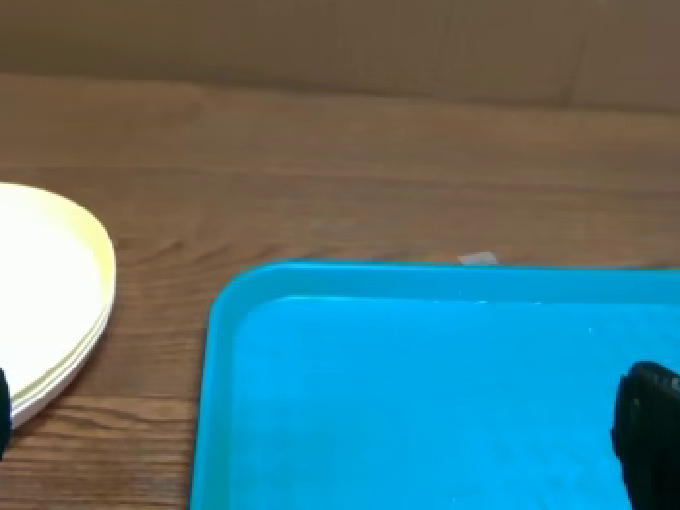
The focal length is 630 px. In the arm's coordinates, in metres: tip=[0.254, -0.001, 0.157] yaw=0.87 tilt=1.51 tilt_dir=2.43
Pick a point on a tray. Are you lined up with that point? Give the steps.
Tray: at (411, 381)
Going straight down, the gripper lands: below the image
Error right in the image ≈ 0.066 m
Error up in the image ≈ 0.154 m
Image right, in the arm's axes = (cos(yaw), sin(yaw)) = (cos(0.87), sin(0.87)) = (0.645, 0.764)
Image up, in the arm's axes = (-sin(yaw), cos(yaw)) = (-0.764, 0.645)
Move = error right × image right + error up × image up = 0.066 × (0.645, 0.764) + 0.154 × (-0.764, 0.645) = (-0.075, 0.150) m
Target = tip + move = (0.254, -0.001) + (-0.075, 0.150) = (0.179, 0.149) m
Distance to move = √((-0.075)² + 0.150²) = 0.168 m
Lined up (within 0.02 m)? 0.168 ≥ 0.02, so no
